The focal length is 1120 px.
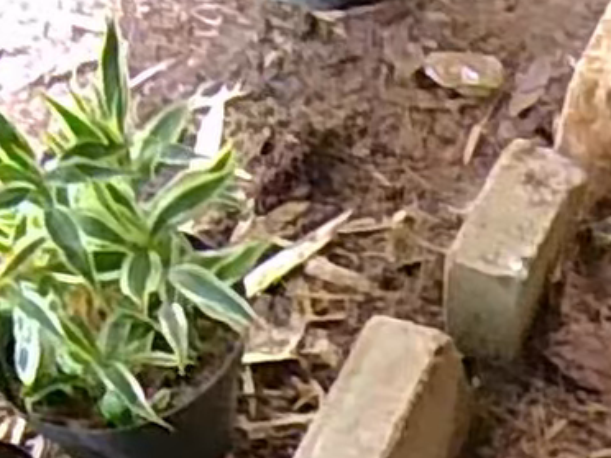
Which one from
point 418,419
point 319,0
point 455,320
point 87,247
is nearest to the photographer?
point 87,247

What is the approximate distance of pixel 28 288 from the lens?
900 mm

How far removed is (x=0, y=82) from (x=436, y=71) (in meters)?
0.559

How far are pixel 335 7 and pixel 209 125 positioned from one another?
265mm

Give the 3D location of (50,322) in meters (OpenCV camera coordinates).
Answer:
(-0.202, 0.074, 0.900)

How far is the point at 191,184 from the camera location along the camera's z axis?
2.747 feet

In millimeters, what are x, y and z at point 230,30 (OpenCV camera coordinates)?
(-97, -260, 1463)

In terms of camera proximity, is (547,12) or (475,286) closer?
(475,286)

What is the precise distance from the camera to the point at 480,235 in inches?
40.28

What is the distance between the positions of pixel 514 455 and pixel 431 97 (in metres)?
0.510

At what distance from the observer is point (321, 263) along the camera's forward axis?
1206 millimetres

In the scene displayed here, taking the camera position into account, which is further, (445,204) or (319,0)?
(319,0)

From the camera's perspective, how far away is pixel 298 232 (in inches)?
48.76

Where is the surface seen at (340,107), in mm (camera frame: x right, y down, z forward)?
(43, -149, 1362)

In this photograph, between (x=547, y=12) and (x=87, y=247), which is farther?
(x=547, y=12)

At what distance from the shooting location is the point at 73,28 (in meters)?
1.480

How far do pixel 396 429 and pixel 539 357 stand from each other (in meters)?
0.242

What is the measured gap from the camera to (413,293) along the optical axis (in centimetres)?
116.6

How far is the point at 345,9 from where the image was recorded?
1.493 meters

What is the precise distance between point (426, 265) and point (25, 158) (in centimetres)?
49.9

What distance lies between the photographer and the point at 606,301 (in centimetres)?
112.2

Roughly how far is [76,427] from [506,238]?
0.414m

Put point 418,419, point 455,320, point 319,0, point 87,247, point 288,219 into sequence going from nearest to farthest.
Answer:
point 87,247 → point 418,419 → point 455,320 → point 288,219 → point 319,0
